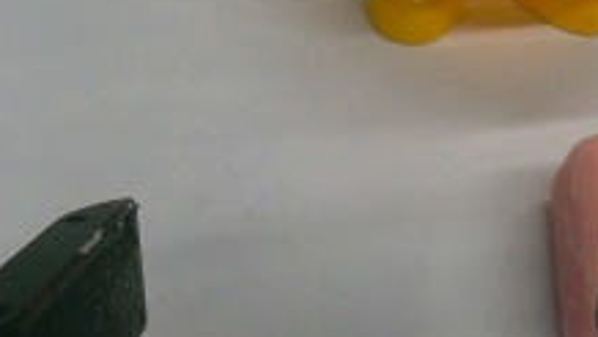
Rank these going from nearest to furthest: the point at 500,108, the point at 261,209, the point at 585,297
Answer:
the point at 585,297, the point at 261,209, the point at 500,108

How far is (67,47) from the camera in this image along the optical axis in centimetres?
18.2

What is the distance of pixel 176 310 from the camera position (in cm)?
13.7

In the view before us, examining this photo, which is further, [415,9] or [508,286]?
[415,9]

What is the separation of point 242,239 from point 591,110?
0.114 meters

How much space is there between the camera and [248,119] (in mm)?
170

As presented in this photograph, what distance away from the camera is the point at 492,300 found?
0.468 feet

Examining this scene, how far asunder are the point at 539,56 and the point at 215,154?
110mm

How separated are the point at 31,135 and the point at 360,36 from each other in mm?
102

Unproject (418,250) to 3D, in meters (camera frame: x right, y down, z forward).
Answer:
(0.030, 0.021, 0.149)

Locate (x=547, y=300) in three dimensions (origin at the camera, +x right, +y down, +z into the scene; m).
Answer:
(0.061, 0.033, 0.144)

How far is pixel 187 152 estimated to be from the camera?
16.3 cm

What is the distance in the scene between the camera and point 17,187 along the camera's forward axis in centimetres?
15.3

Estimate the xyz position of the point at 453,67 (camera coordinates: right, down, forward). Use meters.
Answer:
(0.049, -0.032, 0.187)

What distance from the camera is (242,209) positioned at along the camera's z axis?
153 mm

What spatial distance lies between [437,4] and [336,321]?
10.5 centimetres

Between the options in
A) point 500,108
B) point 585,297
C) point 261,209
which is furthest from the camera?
point 500,108

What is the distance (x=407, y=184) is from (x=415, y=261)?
0.075 ft

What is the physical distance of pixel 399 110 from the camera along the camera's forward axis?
175 millimetres

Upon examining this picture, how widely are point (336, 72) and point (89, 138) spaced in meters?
0.074

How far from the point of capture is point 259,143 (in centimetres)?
16.6

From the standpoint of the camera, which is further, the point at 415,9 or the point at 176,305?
the point at 415,9

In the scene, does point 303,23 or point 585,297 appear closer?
point 585,297
